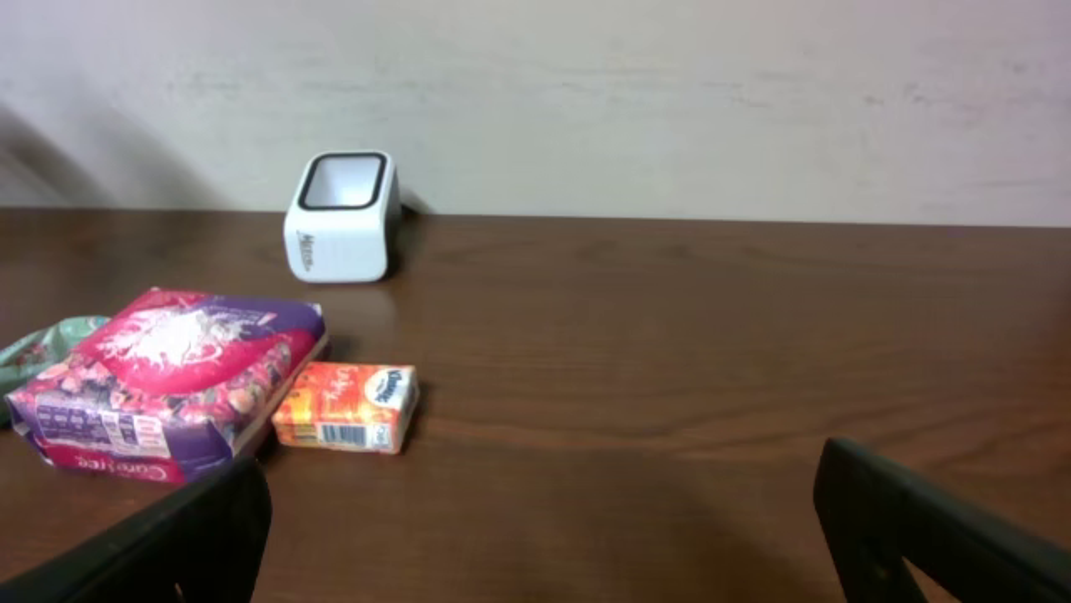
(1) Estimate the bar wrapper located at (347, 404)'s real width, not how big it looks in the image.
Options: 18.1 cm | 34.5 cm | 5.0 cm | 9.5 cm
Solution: 5.0 cm
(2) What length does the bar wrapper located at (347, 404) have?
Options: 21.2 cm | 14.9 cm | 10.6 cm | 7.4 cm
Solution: 7.4 cm
